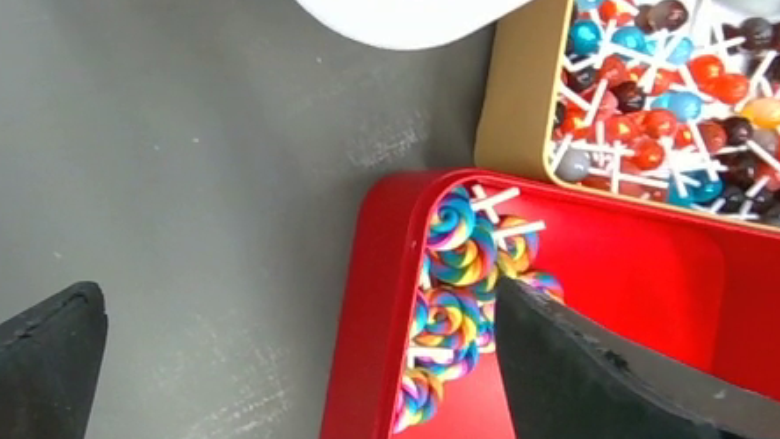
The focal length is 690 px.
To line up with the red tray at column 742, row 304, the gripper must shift right.
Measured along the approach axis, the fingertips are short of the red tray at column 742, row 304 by 8.5 centimetres.
